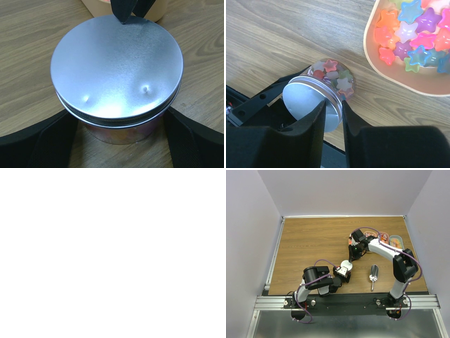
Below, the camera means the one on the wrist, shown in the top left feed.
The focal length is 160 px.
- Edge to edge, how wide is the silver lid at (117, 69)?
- 7.6 cm.
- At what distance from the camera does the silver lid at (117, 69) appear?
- 9.4 cm.
